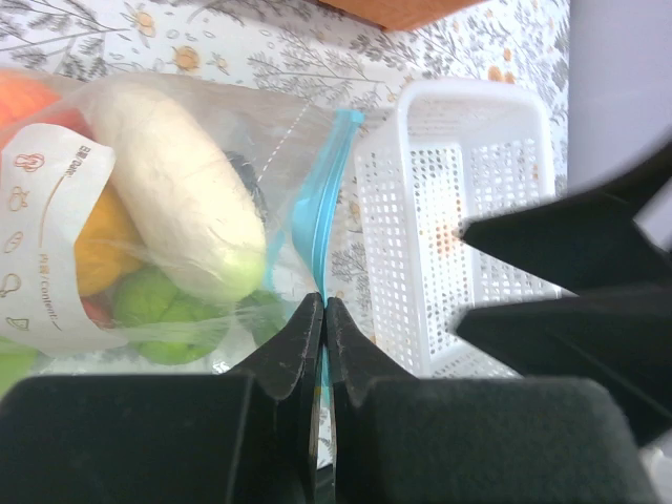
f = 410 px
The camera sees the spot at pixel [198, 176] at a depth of 7.8 inches.
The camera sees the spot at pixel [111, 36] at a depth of 11.7 inches.
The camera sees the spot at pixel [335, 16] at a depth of 16.5 inches.
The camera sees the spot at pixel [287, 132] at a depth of 14.9 inches.
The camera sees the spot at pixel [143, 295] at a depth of 8.4 inches.
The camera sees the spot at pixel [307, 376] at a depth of 3.1 inches.
